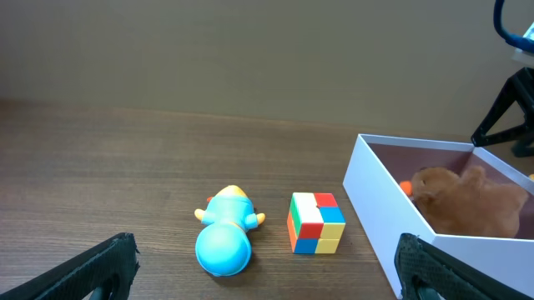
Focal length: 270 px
Tell me whether the jaws would still fall short of the colour cube once pushed 40 cm along their axis. (yes/no)
no
Shift the hand to face the blue duck toy: how much over and up or down? A rough figure will do.
left 4 cm, down 12 cm
How far should you strafe to line up with the colour cube? A rough figure will do.
right 5 cm
Does the TCP fall short of the blue duck toy after 20 cm along its heading? (yes/no)
no
